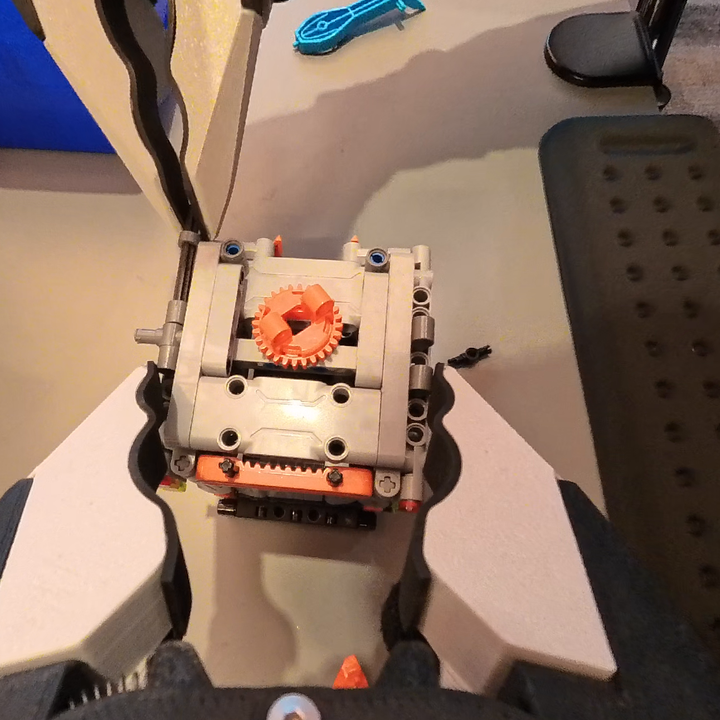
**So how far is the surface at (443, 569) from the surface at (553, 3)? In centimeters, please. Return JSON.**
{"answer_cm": 43.1}

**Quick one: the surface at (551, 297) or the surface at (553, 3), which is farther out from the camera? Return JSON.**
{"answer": "surface at (553, 3)"}

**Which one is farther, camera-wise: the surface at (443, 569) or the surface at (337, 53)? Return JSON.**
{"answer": "surface at (337, 53)"}

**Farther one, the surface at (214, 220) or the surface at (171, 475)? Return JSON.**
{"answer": "surface at (214, 220)"}

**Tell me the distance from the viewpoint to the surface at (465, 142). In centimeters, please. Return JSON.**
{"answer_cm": 32.0}

